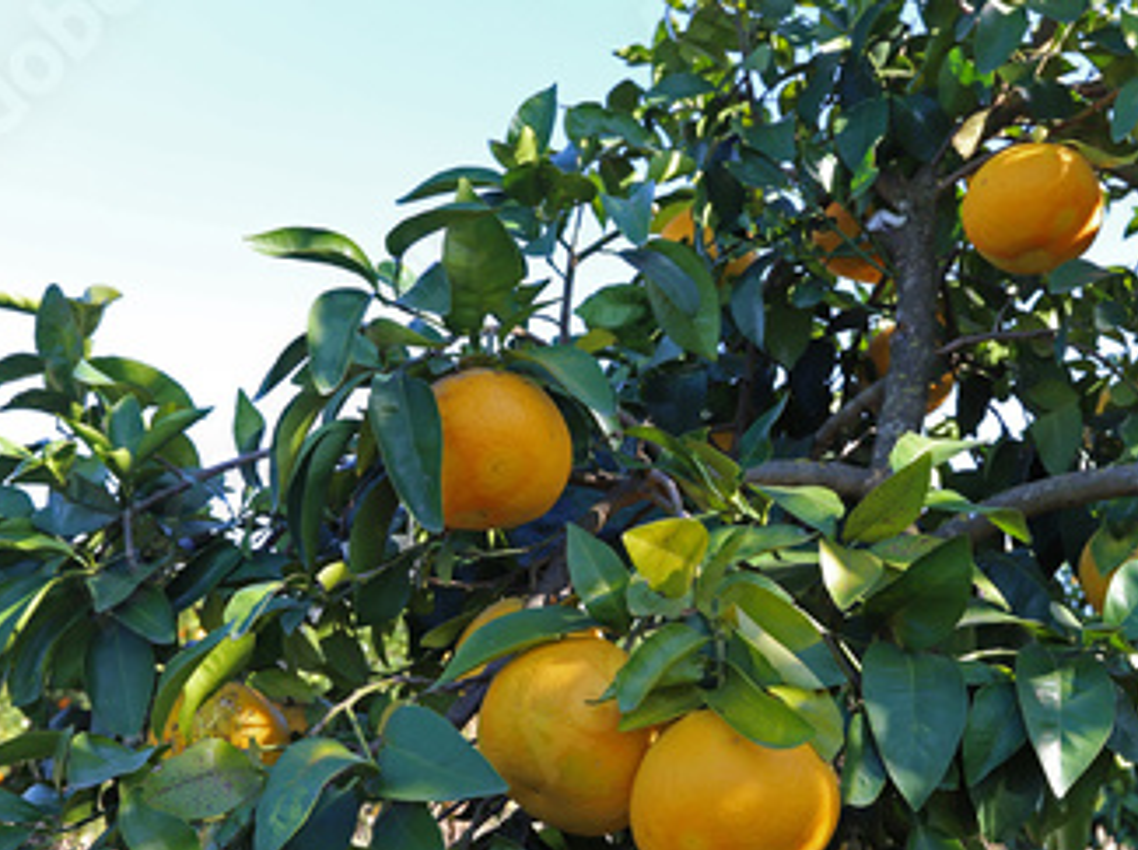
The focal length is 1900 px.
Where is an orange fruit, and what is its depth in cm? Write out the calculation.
Position in the image: (730, 806)
Endpoints: (632, 795), (835, 823)
Size in pixels = sqrt((835 - 632)^2 + (823 - 795)^2) = 205 px
Actual size: about 9.9 cm
Depth = focal length * actual size / size in pixels = 1900 * 9.9 / 205 = 91.8 cm
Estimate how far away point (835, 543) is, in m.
0.955
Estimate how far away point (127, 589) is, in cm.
113.6
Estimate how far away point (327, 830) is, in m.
0.907
